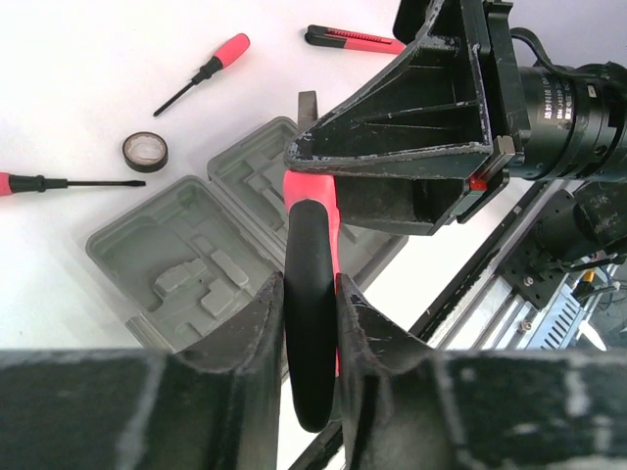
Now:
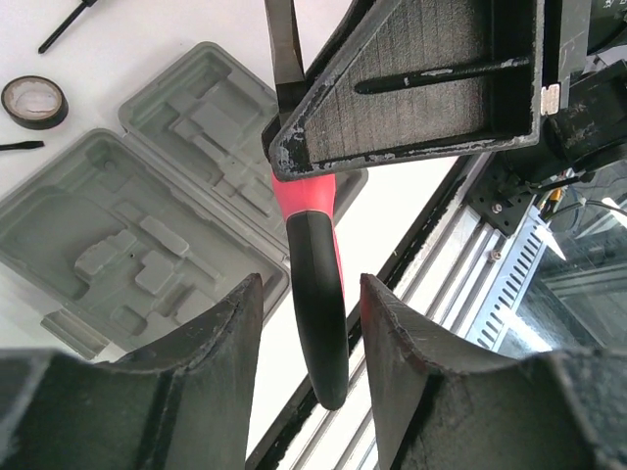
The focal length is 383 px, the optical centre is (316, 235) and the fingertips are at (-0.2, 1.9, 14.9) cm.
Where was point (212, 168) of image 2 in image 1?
[274, 217]
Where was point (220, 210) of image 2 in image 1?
[278, 251]
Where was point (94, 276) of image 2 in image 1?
[169, 293]
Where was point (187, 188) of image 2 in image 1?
[253, 230]
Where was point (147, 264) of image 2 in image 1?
[212, 290]
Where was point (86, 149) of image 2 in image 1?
[178, 190]
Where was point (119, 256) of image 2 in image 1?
[190, 279]
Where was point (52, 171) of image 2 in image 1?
[149, 205]
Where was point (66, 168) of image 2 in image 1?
[160, 204]
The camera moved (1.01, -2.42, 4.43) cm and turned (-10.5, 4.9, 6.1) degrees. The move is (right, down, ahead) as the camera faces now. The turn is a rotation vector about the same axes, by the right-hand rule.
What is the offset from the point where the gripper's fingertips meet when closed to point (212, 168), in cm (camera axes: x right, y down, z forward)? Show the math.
Same point in image 1: (274, 217)
Lens distortion: small, but the parallax is too slight for a reliable depth
Estimated depth ≈ 33.0 cm
Right of the camera = (x - centre x) × depth / focal length = (212 - 316) × 33.0 / 383 = -9.0 cm
Down from the camera = (y - centre y) × depth / focal length = (168 - 235) × 33.0 / 383 = -5.8 cm
Offset = (right, down, depth) - fingertips = (-9.0, -5.8, 33.0) - (-0.2, 1.9, 14.9) = (-8.8, -7.7, 18.1) cm
Would closing now pinch that exact spot? no
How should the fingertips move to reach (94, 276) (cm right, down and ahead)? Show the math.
Same point in image 1: (169, 293)
Lens distortion: small
Without the rotation = (169, 293) rotated by (10.5, -4.9, -6.1) degrees = (136, 241)
Parallax in x = 136 - 94 = 42 px
Pixels from centre = 136 - 316 = -180 px
Depth = (focal length × move right - pixels from centre × move ahead) / parallax = (383 × 1.01 - (-180) × 4.43) / 42 = (386.83 - (-797.4)) / 42 = 1184.23 / 42 = 28.2 cm
Right of the camera ≈ -16.6 cm
Down from the camera ≈ 3.0 cm
Offset = (right, down, depth) - fingertips = (-16.6, 3.0, 28.2) - (-0.2, 1.9, 14.9) = (-16.4, 1.1, 13.3) cm
Would closing now pinch that exact spot? no
